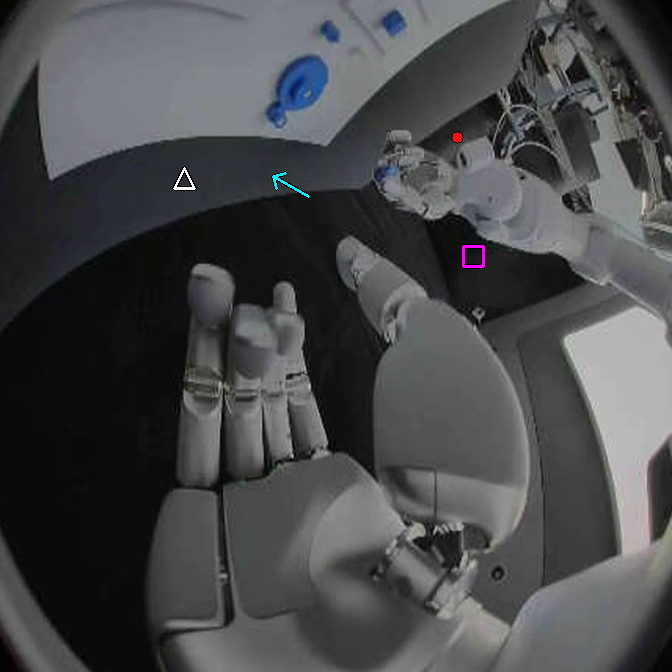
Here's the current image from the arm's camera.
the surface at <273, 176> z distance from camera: 33.6 cm
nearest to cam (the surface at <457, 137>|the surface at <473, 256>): the surface at <457, 137>
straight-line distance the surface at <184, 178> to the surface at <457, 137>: 188.4 cm
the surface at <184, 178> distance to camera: 18.9 cm
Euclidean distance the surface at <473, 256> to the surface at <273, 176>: 334.6 cm
